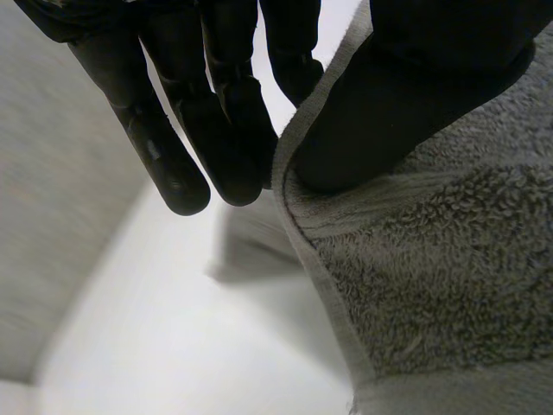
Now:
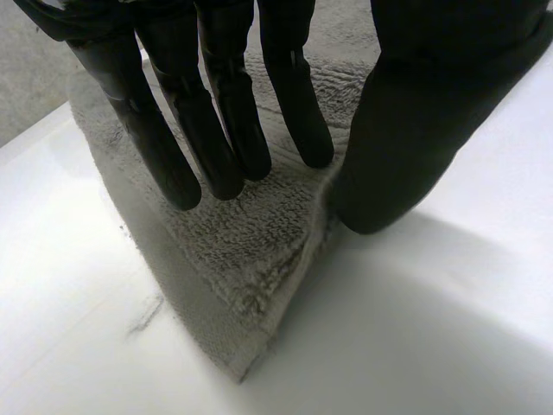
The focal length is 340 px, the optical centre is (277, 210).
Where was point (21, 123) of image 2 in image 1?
[102, 238]
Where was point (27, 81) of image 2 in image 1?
[96, 200]
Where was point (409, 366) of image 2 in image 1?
out of view
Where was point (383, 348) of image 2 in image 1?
out of view
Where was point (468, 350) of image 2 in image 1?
out of view
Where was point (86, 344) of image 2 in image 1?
out of view
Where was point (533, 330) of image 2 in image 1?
out of view
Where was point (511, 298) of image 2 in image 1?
out of view
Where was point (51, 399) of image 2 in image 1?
out of view
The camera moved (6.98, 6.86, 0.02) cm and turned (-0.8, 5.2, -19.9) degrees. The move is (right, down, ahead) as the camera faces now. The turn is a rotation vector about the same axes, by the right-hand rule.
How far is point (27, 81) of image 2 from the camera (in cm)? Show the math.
In image 1: (96, 200)
Lens distortion: small
Without the rotation = (96, 200) rotated by (0.8, -5.2, 19.9) degrees = (71, 125)
Shift in x = 71 - 27 = 44 px
Pixels from centre = 71 - 277 = -206 px
Depth = (focal length × move right - pixels from centre × move ahead) / shift = (340 × 6.98 - (-206) × 0.02) / 44 = (2373.2 - (-4.12)) / 44 = 2377.32 / 44 = 54.0 cm
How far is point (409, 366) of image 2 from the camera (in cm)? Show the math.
In image 1: out of view, so can't triangulate
Depth ≈ 15.7 cm
